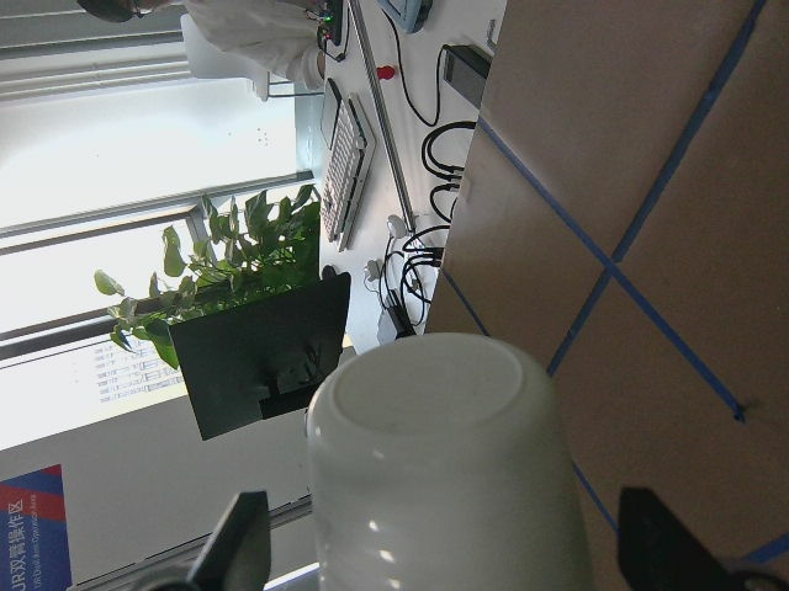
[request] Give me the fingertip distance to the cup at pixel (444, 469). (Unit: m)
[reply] About 0.022 m.
